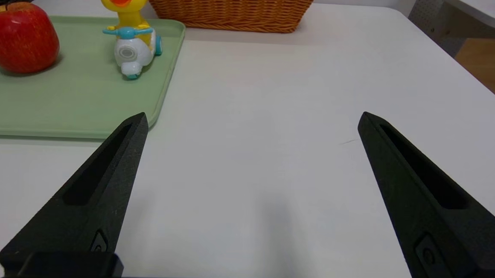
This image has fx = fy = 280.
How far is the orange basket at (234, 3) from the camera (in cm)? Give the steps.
Physical span ≈ 24.1 cm
Edge pixels: (151, 5), (310, 5)
Apparent span = 310 − 151 = 159 px
Distance from the camera = focal length × physical span / apparent span = 280 × 24.1 / 159 = 42.4 cm
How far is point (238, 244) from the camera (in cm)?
19.0
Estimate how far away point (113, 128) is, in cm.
26.7
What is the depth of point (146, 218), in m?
0.203
